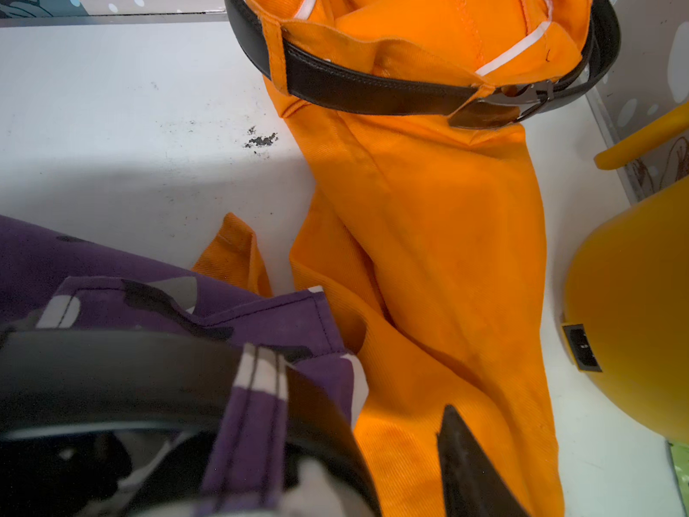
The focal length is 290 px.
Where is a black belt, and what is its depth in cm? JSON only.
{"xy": [333, 87], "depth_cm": 19.2}
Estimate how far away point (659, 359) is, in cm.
15.8
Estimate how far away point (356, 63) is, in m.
0.179
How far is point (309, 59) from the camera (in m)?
0.176
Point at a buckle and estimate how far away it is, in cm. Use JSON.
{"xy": [497, 110], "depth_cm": 23.7}
